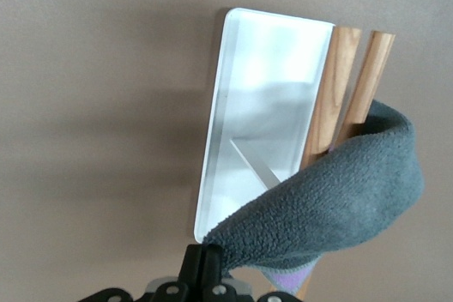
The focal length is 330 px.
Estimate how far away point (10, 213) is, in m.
0.30
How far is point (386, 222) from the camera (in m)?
0.18
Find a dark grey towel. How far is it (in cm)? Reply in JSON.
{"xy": [351, 199], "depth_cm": 17.1}
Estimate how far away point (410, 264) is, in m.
0.48
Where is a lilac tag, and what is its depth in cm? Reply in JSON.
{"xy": [292, 278], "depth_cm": 19.0}
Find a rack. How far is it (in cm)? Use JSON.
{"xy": [264, 105], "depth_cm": 31.8}
